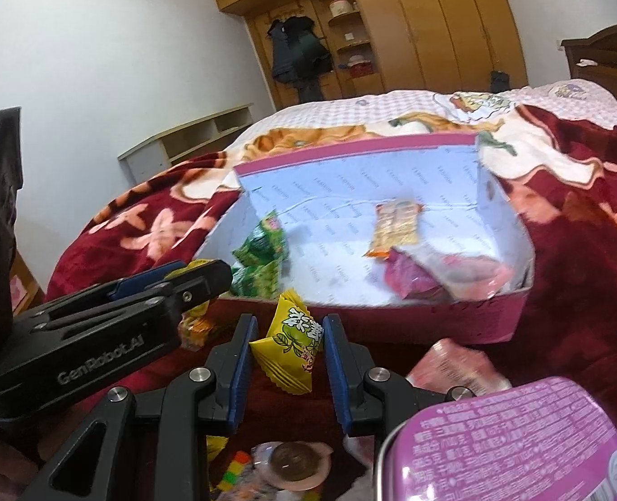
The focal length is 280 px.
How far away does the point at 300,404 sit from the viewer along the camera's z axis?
15.4 centimetres

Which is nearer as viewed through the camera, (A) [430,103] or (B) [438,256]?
(B) [438,256]

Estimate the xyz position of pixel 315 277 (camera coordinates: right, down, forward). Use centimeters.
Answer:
(0.6, 2.5, 25.5)

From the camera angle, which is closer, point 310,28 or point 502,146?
point 502,146

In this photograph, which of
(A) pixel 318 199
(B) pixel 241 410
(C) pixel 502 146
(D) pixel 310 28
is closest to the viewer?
(B) pixel 241 410

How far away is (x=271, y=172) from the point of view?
0.308m

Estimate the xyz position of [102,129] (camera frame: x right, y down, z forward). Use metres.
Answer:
(-1.223, -0.738, 1.204)

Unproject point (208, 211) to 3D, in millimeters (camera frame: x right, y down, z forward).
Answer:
(-148, -58, 393)

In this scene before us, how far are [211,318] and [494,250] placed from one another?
10.03 inches

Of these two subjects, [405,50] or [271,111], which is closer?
[405,50]

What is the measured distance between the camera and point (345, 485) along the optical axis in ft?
0.357

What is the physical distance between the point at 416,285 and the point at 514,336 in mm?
94

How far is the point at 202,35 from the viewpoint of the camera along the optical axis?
1.954m

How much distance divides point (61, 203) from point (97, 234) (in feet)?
3.654

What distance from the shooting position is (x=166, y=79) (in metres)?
1.638

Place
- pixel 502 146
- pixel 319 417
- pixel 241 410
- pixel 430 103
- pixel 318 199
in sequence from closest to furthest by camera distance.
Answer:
pixel 241 410 → pixel 319 417 → pixel 318 199 → pixel 502 146 → pixel 430 103

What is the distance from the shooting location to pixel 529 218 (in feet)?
0.640

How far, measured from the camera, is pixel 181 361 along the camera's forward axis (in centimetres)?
19.2

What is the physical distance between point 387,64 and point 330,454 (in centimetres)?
293.2

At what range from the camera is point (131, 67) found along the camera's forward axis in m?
1.323

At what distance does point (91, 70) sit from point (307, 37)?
2.383 m

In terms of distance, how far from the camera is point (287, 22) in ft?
7.988

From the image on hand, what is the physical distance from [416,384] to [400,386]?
0.160 feet
